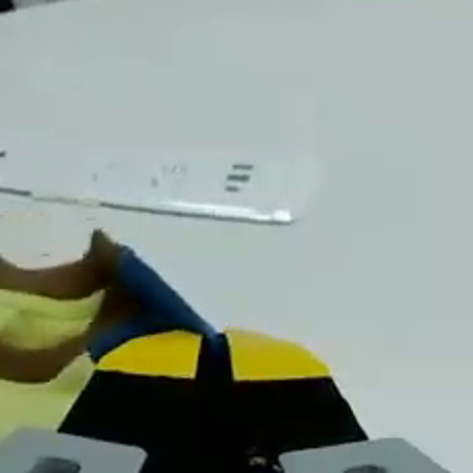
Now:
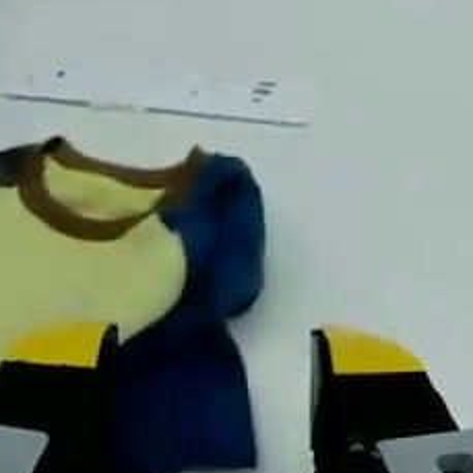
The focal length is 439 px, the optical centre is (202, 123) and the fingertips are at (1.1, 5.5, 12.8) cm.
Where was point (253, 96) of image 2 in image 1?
[226, 183]
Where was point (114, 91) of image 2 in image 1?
[60, 181]
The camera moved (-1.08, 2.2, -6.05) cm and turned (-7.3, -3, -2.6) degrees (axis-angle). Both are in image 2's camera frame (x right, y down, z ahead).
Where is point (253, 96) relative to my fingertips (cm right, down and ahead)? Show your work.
Same point in image 1: (226, 183)
Lens distortion: small
Corrected for the turn = (226, 183) rotated by (7.3, 3, 2.6) degrees = (247, 128)
Disparity in y = 128 - 96 = 32 px
Pixels from centre = 128 - 123 = 5 px
Depth = (focal length * move down - pixels from centre * move ahead) / disparity = (439 * 2.2 - 5 * (-6.05)) / 32 = (965.8 - (-30.25)) / 32 = 996.05 / 32 = 31.1 cm
Right of the camera = (x - centre x) * depth / focal length = (253 - 202) * 31.1 / 439 = 3.6 cm
Down from the camera = (y - centre y) * depth / focal length = (96 - 123) * 31.1 / 439 = -1.9 cm
Offset = (right, down, depth) - fingertips = (3.6, -1.9, 31.1) - (1.1, 5.5, 12.8) = (2.5, -7.4, 18.3) cm
Would closing now pinch that exact spot? no
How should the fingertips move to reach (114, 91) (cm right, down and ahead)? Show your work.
Same point in image 1: (60, 181)
Lens distortion: too large to triangulate
Depth: about 34.9 cm
Right of the camera = (x - centre x) * depth / focal length = (114 - 202) * 34.9 / 439 = -7.0 cm
Down from the camera = (y - centre y) * depth / focal length = (91 - 123) * 34.9 / 439 = -2.5 cm
Offset = (right, down, depth) - fingertips = (-7.0, -2.5, 34.9) - (1.1, 5.5, 12.8) = (-8.1, -8.0, 22.1) cm
Would closing now pinch that exact spot? no
